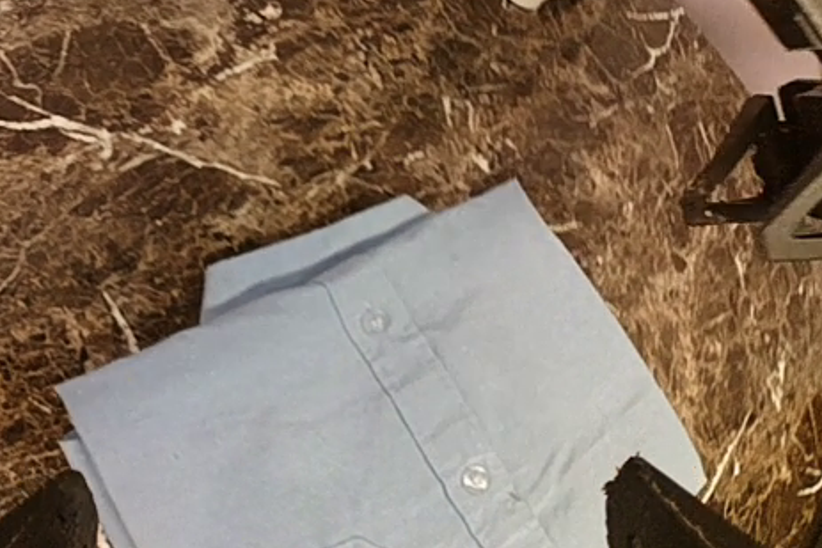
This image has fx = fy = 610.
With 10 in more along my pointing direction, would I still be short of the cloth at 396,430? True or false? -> false
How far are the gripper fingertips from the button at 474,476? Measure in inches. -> 6.9 in
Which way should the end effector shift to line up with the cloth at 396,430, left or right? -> right
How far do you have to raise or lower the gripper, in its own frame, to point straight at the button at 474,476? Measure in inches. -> down: 5.0 in
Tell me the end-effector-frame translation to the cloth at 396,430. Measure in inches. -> right: 0.8 in, then down: 4.2 in, then forward: 4.7 in
